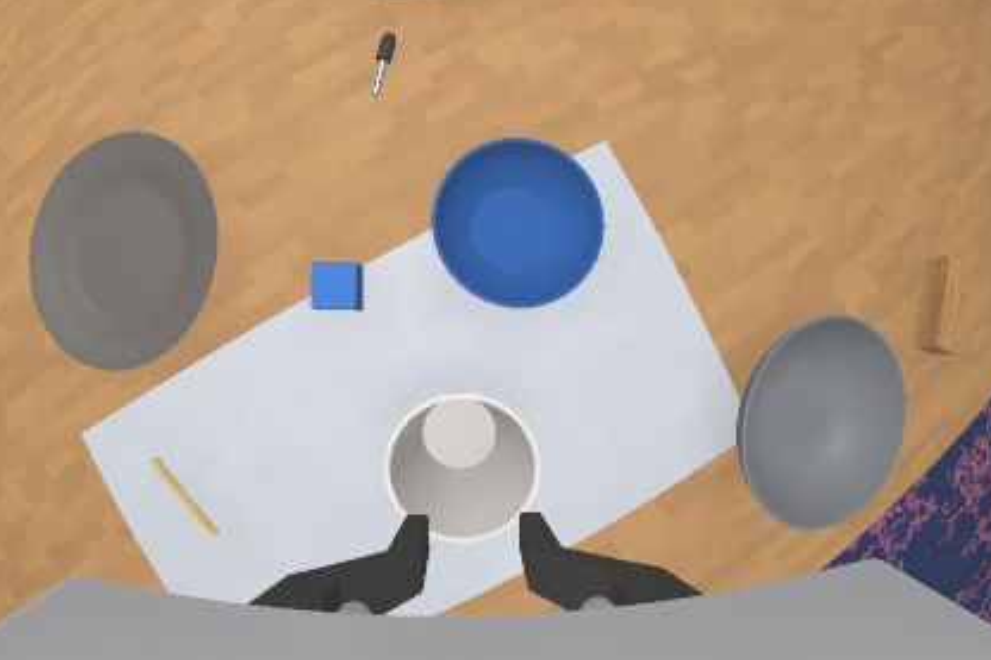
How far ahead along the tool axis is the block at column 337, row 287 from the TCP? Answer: 23.8 centimetres
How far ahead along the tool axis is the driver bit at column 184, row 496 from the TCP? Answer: 25.3 centimetres
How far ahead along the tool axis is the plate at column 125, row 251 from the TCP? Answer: 26.1 centimetres
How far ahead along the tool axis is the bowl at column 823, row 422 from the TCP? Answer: 27.5 centimetres
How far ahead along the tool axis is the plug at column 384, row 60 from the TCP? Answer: 26.6 centimetres
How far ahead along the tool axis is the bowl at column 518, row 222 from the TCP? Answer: 27.0 centimetres
